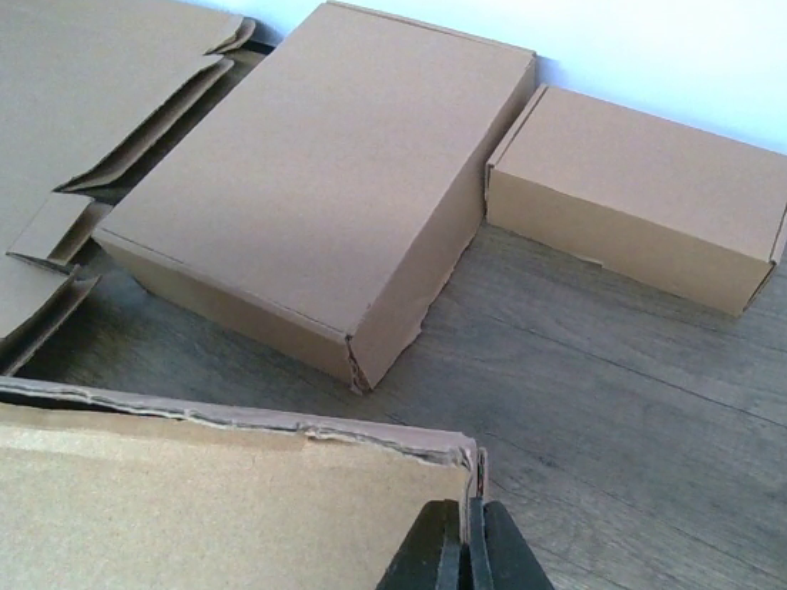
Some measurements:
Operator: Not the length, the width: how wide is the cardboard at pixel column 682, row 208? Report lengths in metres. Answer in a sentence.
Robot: For the cardboard at pixel column 682, row 208, the width is 0.105 m.
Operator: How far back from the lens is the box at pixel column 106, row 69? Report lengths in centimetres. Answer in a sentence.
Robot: From where the picture was taken, the box at pixel column 106, row 69 is about 49.2 cm away.
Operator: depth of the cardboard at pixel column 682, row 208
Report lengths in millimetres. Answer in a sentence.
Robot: Measured from the camera, the cardboard at pixel column 682, row 208 is 332 mm away.
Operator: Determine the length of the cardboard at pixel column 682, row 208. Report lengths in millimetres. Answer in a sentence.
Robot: End to end, the cardboard at pixel column 682, row 208 spans about 181 mm.
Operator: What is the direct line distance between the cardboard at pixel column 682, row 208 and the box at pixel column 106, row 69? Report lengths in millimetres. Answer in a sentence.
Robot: The distance separating the cardboard at pixel column 682, row 208 and the box at pixel column 106, row 69 is roughly 502 mm.
